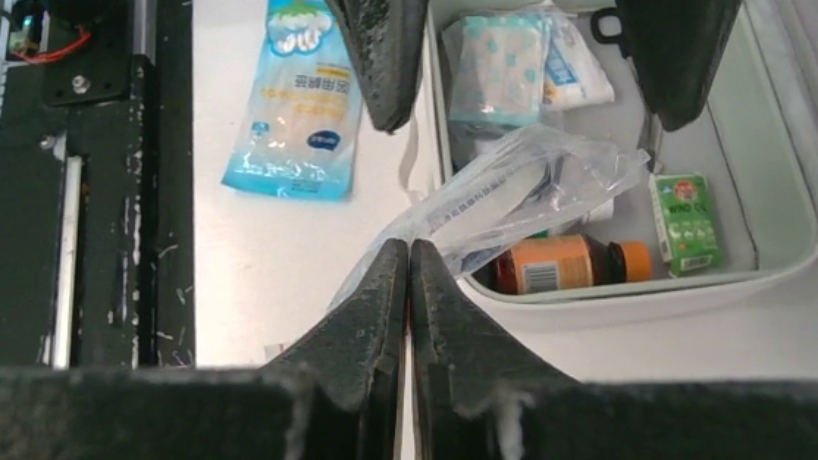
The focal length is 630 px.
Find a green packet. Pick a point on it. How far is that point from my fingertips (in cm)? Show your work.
Where the fingertips would meet: at (407, 254), depth ≈ 14.9 cm
Green packet: at (680, 191), depth ≈ 43.3 cm
Ahead = object depth - fingertip depth = 43.3 - 14.9 = 28.4 cm
Right of the fingertips ≈ 18.4 cm
Down from the fingertips ≈ -1.0 cm
Straight-line distance = √(ahead² + right² + down²) = √(28.4² + 18.4² + (-1.0)²) = 33.9 cm
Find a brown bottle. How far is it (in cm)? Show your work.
Position in the image: (549, 262)
Edge pixels: (495, 270), (649, 252)
Size in the image = √((649 - 495)² + (270 - 252)²) = 155 px
Actual size ≈ 10.2 cm
Depth = focal length × actual size / size in the image = 630 × 10.2 / 155 = 41.5 cm
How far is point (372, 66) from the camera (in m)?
0.135
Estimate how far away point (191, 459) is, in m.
0.032
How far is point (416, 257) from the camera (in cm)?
13.0
